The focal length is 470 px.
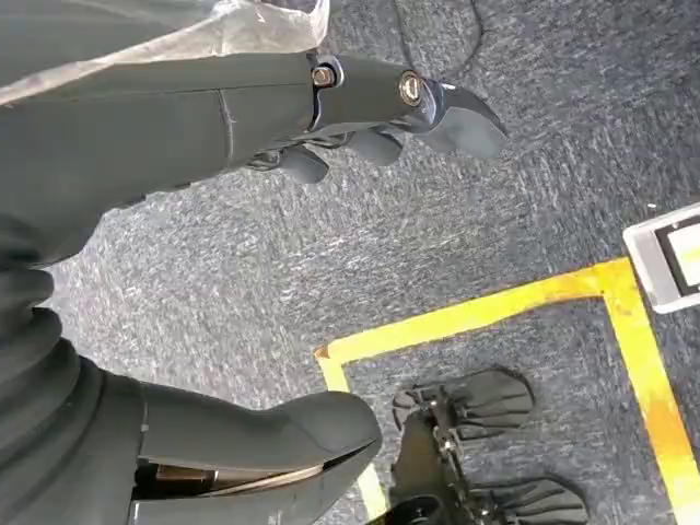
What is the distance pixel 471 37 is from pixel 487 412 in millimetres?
545

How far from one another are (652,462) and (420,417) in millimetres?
312

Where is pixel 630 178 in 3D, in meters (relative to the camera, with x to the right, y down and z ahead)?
(0.354, -0.105, 0.568)

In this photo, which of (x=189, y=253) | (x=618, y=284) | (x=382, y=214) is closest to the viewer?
(x=618, y=284)

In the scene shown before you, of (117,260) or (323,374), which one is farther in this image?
(117,260)

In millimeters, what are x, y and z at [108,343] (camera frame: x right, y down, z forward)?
(-621, 211, 1240)

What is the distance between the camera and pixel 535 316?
65.2 centimetres

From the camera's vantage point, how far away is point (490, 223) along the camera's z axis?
26.37 inches

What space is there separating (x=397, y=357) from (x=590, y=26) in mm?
550

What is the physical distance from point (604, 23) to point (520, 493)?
65.7 cm

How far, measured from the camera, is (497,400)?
684 millimetres

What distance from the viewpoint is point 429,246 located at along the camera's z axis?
2.383ft

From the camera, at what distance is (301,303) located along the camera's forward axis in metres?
0.882

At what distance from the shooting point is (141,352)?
3.844ft

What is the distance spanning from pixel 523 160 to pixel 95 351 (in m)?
1.180

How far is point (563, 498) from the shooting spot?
2.128 feet

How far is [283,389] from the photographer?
3.051 ft

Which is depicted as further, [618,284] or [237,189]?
[237,189]

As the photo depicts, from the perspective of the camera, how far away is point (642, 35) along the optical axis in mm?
543

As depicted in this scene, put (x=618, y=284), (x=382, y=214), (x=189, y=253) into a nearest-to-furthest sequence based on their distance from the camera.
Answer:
1. (x=618, y=284)
2. (x=382, y=214)
3. (x=189, y=253)

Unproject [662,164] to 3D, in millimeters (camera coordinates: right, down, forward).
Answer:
(382, -120, 549)

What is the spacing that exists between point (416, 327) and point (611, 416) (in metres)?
0.305

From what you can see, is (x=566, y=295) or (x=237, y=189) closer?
(x=566, y=295)
